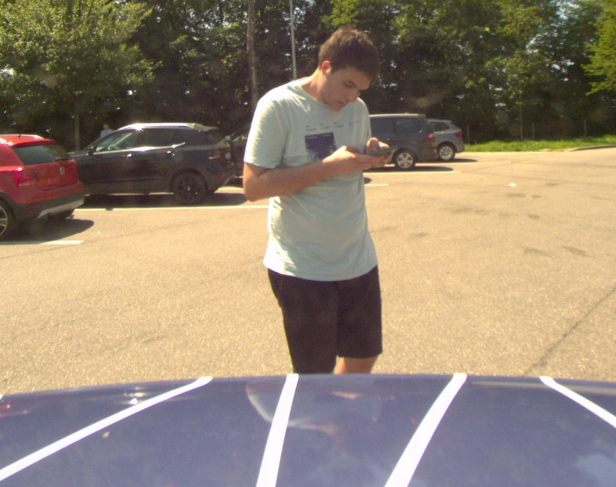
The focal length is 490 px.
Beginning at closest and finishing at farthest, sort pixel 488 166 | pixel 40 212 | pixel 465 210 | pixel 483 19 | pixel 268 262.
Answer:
pixel 268 262 < pixel 40 212 < pixel 465 210 < pixel 488 166 < pixel 483 19

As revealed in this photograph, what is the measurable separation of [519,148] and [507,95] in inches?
323

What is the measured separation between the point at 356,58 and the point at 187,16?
29.8 ft

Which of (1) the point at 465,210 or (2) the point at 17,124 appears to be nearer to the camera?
(1) the point at 465,210

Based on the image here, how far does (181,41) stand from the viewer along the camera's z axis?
20795 mm

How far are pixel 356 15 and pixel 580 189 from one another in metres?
18.6

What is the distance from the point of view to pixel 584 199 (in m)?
9.87

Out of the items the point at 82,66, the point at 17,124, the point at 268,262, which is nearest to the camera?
the point at 268,262

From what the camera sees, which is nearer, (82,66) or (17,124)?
(82,66)

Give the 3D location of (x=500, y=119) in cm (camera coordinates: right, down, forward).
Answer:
(1300, -833, 3270)

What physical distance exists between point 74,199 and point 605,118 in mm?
37001

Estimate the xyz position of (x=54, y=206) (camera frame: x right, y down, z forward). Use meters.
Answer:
(-3.74, -0.55, 7.25)

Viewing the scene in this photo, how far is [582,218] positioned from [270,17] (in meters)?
23.3

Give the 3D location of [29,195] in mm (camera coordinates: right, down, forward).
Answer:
(-3965, -684, 6948)

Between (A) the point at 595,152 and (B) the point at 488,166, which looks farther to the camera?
(A) the point at 595,152

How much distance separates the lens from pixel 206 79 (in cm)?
2331

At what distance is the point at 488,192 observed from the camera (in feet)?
36.1

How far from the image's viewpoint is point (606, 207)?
886 centimetres

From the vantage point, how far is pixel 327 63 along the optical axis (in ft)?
85.6

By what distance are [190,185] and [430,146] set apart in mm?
8018

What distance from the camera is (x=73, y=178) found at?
7.84 m

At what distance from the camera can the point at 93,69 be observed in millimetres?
14548

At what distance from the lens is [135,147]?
939cm
